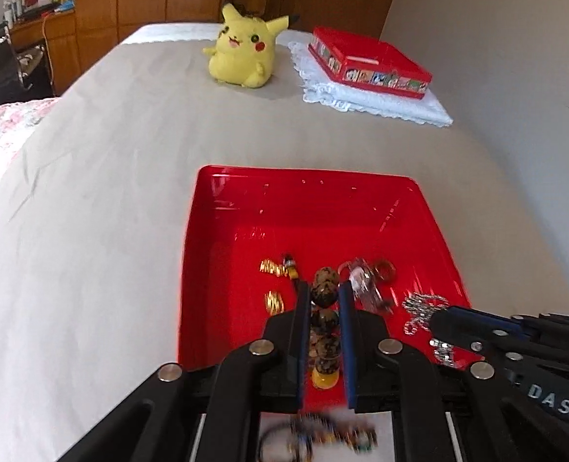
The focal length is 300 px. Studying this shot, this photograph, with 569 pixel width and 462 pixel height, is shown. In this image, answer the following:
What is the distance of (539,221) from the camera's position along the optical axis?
0.821m

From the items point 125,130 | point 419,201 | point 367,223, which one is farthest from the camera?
point 125,130

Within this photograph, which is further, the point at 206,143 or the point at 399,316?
the point at 206,143

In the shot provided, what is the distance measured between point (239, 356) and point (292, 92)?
56.9 centimetres

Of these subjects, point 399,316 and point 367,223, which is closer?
point 399,316

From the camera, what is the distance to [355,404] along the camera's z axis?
6.6cm

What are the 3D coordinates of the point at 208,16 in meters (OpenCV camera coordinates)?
(-0.545, -1.365, 1.534)

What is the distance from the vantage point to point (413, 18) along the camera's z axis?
160.8cm

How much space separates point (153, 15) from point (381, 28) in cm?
192.7

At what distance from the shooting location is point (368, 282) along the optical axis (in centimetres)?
29.1

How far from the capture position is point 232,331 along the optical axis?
0.877ft

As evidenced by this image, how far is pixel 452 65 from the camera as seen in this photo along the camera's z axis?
1281 millimetres

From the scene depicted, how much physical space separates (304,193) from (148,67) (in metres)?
0.518

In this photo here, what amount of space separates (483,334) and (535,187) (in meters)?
1.130

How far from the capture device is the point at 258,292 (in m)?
0.296

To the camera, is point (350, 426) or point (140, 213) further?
point (140, 213)

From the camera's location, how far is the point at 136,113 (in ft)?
1.465

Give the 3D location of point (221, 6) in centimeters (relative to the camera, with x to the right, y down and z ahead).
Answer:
(-45.6, -141.3, 148.9)

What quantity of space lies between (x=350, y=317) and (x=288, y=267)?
8.31 inches

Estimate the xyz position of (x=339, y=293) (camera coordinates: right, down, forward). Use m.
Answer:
(0.021, 0.024, 0.113)

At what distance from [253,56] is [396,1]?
2268mm

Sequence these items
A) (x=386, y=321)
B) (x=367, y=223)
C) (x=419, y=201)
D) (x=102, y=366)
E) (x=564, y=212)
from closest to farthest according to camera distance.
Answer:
1. (x=102, y=366)
2. (x=386, y=321)
3. (x=419, y=201)
4. (x=367, y=223)
5. (x=564, y=212)

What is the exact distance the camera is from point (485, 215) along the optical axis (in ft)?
1.379
